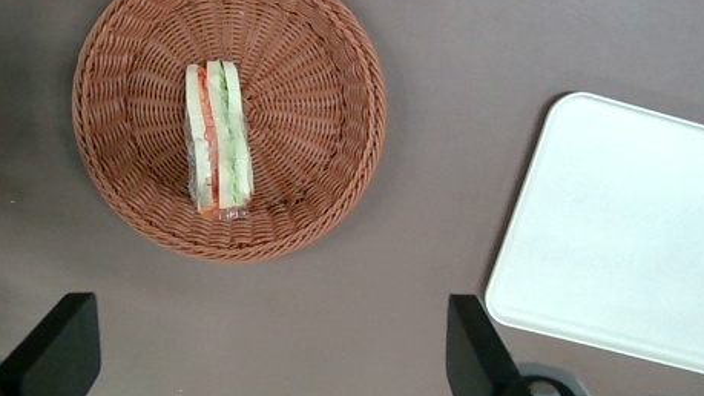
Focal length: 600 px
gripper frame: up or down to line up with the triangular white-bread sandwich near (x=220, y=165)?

down

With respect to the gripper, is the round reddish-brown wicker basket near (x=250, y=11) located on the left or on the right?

left

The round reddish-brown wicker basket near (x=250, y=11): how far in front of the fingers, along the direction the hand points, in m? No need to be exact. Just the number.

0.43

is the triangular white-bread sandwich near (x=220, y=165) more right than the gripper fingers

No.

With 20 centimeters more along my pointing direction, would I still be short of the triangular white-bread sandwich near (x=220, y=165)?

Yes.

